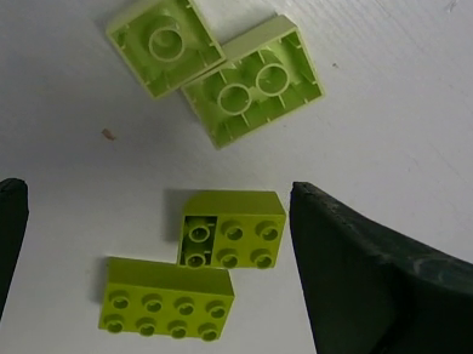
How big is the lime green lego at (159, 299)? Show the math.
Physical size ≈ 6.1 cm
Edges: (105, 294), (229, 307)
Size in pixels = √((229 - 105)² + (307 - 294)²) = 125 px
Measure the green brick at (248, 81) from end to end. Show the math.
Physical size ≈ 4.7 cm
Edges: (194, 110), (306, 52)
Size in pixels = √((306 - 194)² + (110 - 52)²) = 126 px
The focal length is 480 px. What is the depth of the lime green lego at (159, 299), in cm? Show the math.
Depth = focal length · physical size / size in pixels = 480 · 6.1 / 125 = 23.4 cm
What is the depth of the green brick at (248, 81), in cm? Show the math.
Depth = focal length · physical size / size in pixels = 480 · 4.7 / 126 = 17.9 cm
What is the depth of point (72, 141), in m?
0.209
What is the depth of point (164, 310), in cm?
23.4
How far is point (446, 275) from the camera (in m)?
0.074
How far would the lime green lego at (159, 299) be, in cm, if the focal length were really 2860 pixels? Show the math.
Depth = focal length · physical size / size in pixels = 2860 · 6.1 / 125 = 139.6 cm
